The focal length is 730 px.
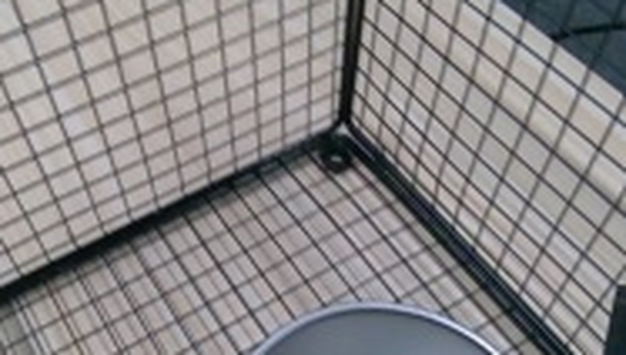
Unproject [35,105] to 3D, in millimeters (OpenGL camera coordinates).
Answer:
(-137, 36, -349)

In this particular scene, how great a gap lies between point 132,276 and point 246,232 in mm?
51

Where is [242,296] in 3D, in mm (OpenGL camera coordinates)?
(-28, -47, -285)

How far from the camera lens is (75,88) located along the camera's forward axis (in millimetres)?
357

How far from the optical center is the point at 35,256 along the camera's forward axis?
11.18 inches

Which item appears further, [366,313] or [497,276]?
[497,276]

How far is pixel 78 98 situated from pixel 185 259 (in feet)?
0.369

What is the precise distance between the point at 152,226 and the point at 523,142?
0.550ft

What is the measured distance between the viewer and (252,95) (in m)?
0.357

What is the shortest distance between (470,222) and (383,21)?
0.424ft

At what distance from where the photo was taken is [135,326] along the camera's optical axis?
0.274 meters

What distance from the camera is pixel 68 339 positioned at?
26.8cm

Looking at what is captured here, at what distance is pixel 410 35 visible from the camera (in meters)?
0.385

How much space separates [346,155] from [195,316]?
10.0 centimetres

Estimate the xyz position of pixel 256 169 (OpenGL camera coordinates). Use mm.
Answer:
(-26, 3, -322)

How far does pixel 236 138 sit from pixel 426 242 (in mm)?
99

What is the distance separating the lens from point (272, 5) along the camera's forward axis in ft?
1.311

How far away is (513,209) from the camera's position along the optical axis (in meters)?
0.316

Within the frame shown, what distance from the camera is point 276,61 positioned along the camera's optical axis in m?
0.372

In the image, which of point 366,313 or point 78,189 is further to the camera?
point 78,189

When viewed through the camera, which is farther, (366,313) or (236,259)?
(236,259)
